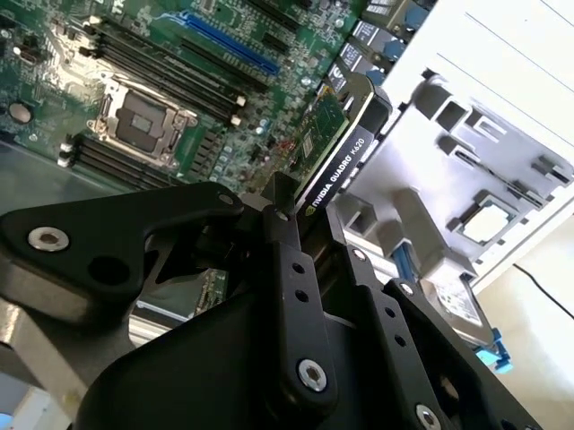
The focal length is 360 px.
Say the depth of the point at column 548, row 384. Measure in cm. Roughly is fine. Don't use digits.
two hundred sixteen centimetres
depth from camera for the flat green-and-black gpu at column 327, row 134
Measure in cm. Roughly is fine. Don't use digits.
thirteen centimetres
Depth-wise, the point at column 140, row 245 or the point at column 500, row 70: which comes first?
the point at column 140, row 245
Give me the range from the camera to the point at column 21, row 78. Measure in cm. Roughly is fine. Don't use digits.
thirty-five centimetres
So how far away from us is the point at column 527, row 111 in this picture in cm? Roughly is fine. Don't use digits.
thirty-eight centimetres
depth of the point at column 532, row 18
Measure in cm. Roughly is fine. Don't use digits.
thirty-four centimetres
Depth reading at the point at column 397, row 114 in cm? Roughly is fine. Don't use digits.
thirty-eight centimetres
